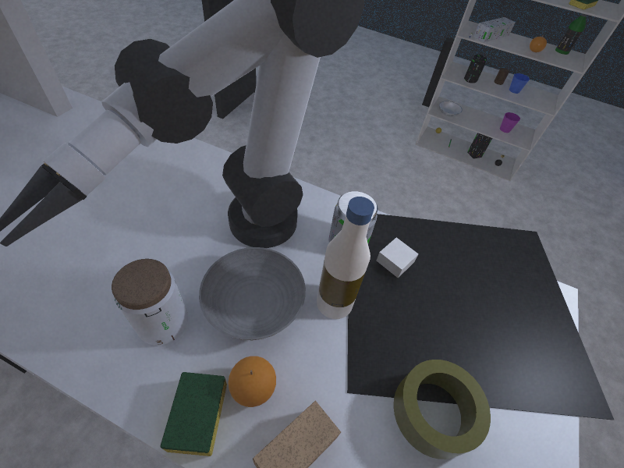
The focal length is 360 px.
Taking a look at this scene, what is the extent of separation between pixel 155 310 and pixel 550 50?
227.5cm

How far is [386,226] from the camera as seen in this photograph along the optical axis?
0.709m

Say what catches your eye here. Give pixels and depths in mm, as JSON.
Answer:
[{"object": "sponge", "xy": [195, 414], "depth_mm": 448}, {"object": "block", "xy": [397, 257], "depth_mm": 630}, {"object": "box", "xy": [299, 441], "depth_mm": 429}, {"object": "bottle", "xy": [345, 261], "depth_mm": 462}]

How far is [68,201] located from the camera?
1.407ft

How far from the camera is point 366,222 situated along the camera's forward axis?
419 millimetres

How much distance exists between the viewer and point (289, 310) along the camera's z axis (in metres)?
0.563

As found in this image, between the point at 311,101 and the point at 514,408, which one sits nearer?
the point at 514,408

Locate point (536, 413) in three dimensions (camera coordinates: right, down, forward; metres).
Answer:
(0.317, 0.255, 0.514)

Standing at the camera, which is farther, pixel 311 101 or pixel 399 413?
pixel 311 101

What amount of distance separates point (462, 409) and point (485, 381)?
6.5cm

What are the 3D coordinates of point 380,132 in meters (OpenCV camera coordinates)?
(0.470, -0.702, 2.504)

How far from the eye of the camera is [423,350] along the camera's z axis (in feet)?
1.826

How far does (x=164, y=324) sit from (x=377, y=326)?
315 millimetres

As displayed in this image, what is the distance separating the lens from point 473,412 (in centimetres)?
46.9

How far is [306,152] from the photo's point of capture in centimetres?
230.1

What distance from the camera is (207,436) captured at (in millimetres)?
435

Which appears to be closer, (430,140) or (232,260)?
(232,260)

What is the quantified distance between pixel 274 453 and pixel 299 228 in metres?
0.378
